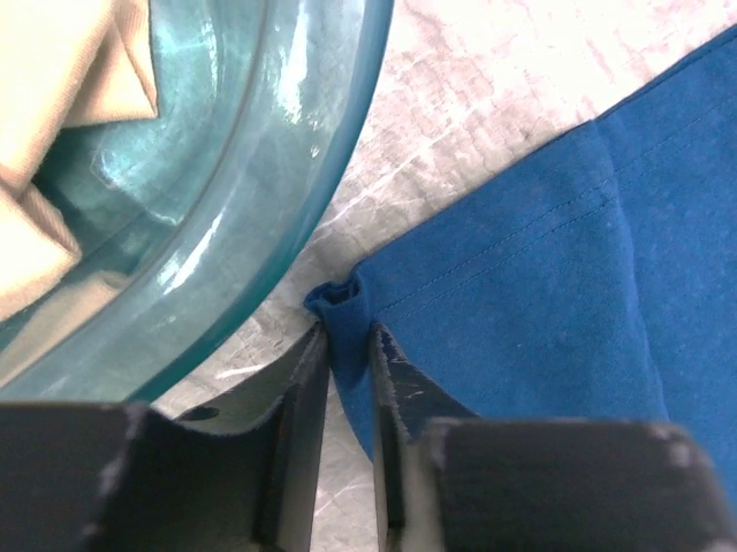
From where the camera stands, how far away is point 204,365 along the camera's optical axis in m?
0.149

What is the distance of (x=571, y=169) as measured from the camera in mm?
155

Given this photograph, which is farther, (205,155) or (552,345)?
(552,345)

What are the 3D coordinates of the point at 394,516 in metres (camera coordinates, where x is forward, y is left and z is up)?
(0.053, -0.003, -0.028)

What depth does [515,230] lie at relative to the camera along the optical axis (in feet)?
0.513

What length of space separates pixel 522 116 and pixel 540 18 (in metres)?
0.030

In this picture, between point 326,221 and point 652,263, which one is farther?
point 652,263

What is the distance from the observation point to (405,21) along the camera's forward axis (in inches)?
5.28

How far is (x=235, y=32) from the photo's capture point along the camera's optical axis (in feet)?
0.400

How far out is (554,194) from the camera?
0.156 metres

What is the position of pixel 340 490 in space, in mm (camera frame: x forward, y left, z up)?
(170, 10, -80)

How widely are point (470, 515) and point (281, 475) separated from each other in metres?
0.045

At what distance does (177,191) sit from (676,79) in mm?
172

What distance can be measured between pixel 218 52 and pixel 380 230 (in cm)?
7.0

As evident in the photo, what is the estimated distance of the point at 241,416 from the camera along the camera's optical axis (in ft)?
0.238

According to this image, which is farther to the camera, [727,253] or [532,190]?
[727,253]

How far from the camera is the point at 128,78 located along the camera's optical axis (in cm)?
11.6
